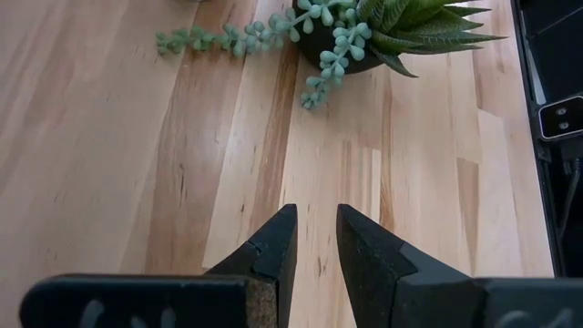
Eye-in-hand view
Query: Robot, how far forward along the approach axis is the small plant seen at (393,27) from your fingertips?
A) 11.3 cm
B) 41.3 cm
C) 79.1 cm
D) 21.6 cm
Result: A) 11.3 cm
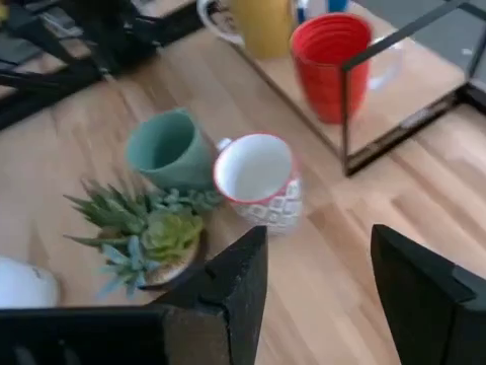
Query: Robot, how far forward along the approach axis is the red mug seen at (331,37) from your fingertips?
A) 30.7 cm
B) 14.9 cm
Result: A) 30.7 cm
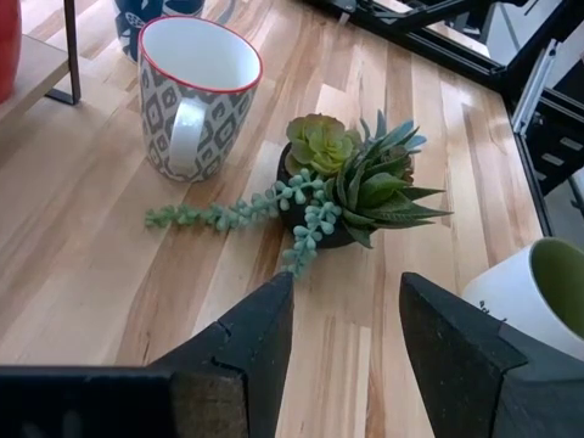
Query: Robot, how far forward along the approach axis is the grey-patterned mug seen at (198,72) from your fingertips?
A) 6.5 cm
B) 23.6 cm
C) 12.3 cm
D) 45.0 cm
Result: B) 23.6 cm
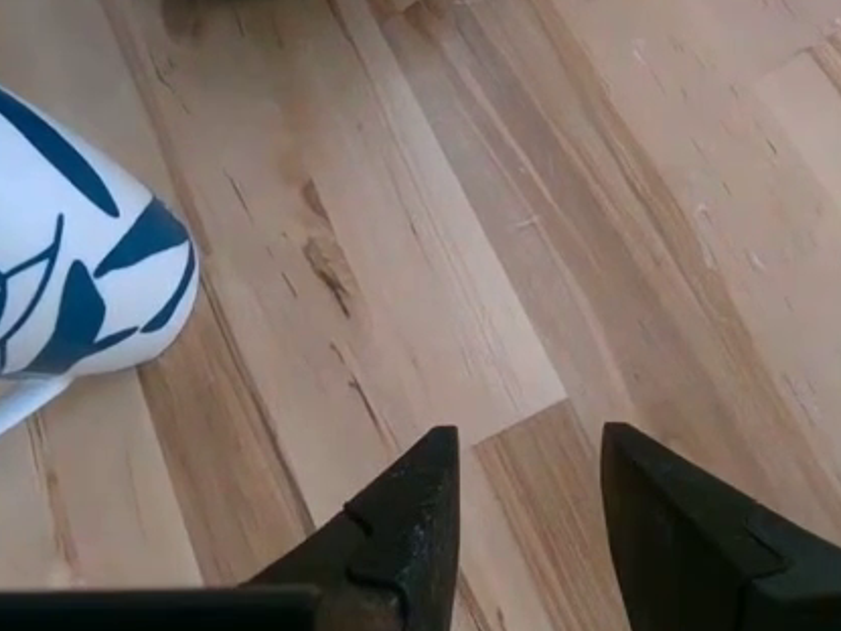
Query: Robot, how far forward along the approach axis is the grey-patterned mug from your fingertips?
A) 11.6 cm
B) 5.5 cm
Result: B) 5.5 cm
